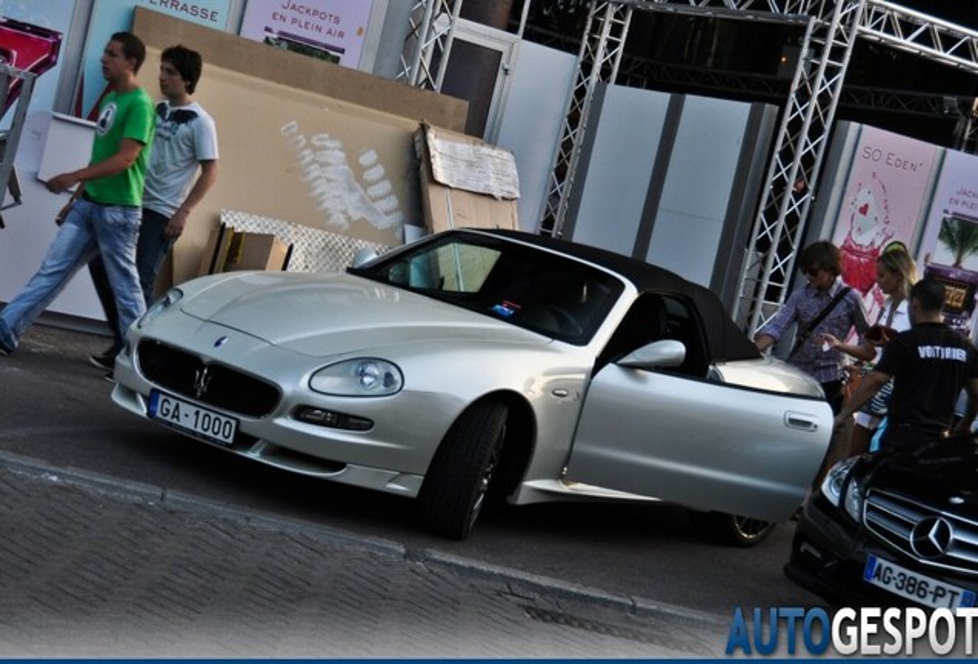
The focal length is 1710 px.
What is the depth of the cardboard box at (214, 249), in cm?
1178.9
